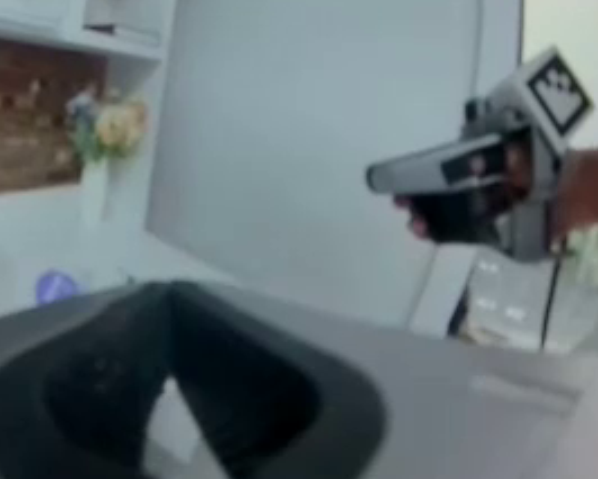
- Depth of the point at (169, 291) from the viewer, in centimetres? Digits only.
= 11
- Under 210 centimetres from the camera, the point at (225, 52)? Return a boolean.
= True
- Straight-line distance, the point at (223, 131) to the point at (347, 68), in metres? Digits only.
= 0.46
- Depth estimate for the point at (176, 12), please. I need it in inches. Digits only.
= 40
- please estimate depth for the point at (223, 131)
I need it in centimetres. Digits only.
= 110
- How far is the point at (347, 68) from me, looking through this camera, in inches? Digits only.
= 36
